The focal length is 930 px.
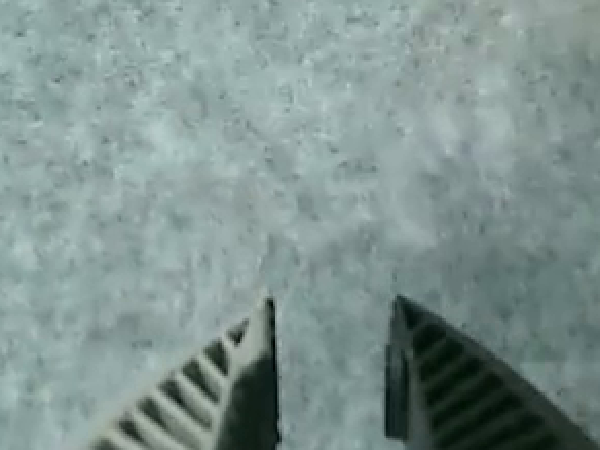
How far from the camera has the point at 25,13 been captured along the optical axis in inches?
7.09

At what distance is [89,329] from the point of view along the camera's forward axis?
0.165m

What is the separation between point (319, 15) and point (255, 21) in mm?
12

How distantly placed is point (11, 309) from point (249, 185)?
47mm

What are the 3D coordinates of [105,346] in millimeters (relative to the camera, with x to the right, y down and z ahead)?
(-33, 21, 164)

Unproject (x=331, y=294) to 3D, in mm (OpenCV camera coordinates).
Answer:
(5, 12, 158)

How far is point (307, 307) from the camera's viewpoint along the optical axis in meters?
0.158

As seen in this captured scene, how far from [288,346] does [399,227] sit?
0.028 m

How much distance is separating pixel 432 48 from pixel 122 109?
5.7 centimetres

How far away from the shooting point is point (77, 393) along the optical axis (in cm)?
16.3

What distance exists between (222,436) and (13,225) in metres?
0.084

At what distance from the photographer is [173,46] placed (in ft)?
0.566

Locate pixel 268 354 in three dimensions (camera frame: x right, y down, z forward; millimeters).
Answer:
(-4, 17, 123)

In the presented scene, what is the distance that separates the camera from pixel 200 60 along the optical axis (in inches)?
6.73

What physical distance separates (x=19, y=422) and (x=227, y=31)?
7.7cm

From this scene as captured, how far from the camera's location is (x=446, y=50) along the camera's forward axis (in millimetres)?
162

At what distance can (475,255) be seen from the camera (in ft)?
0.506

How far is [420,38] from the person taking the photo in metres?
0.164
